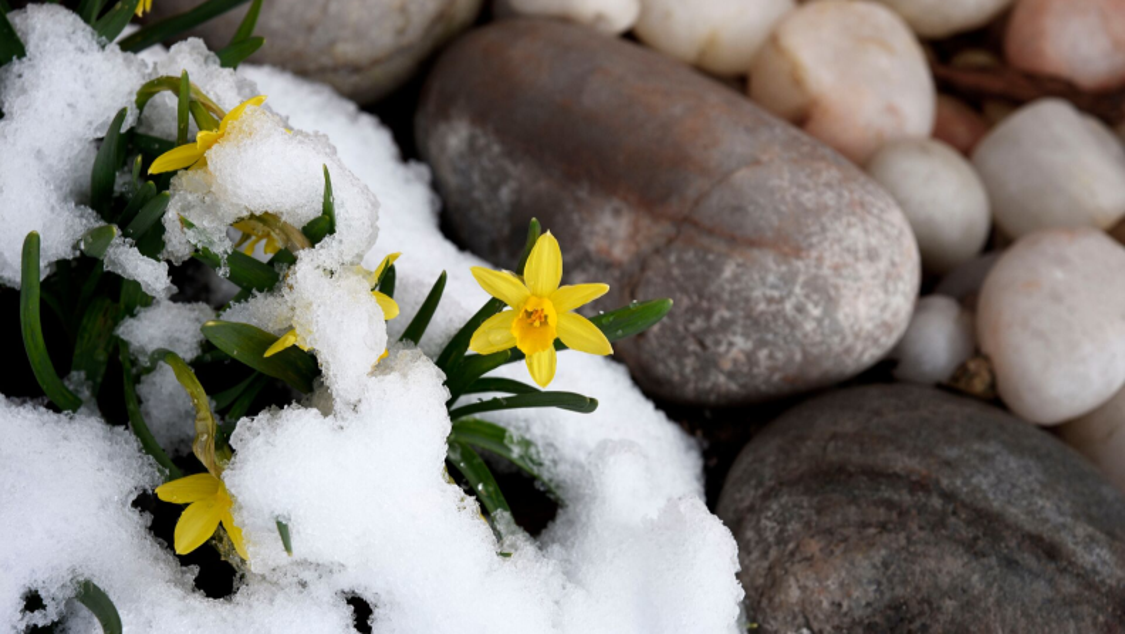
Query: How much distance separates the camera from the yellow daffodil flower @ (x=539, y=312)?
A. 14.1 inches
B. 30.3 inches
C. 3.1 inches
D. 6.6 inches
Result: A
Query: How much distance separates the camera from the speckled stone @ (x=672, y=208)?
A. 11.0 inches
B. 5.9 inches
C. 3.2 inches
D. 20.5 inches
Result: D
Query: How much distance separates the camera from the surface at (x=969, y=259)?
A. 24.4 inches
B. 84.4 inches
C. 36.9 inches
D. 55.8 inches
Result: A
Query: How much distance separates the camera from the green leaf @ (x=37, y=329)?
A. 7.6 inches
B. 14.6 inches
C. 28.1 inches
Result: B
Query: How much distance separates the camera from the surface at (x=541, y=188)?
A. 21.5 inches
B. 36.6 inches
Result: A
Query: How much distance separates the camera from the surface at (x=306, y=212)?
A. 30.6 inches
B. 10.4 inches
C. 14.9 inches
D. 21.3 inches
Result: C
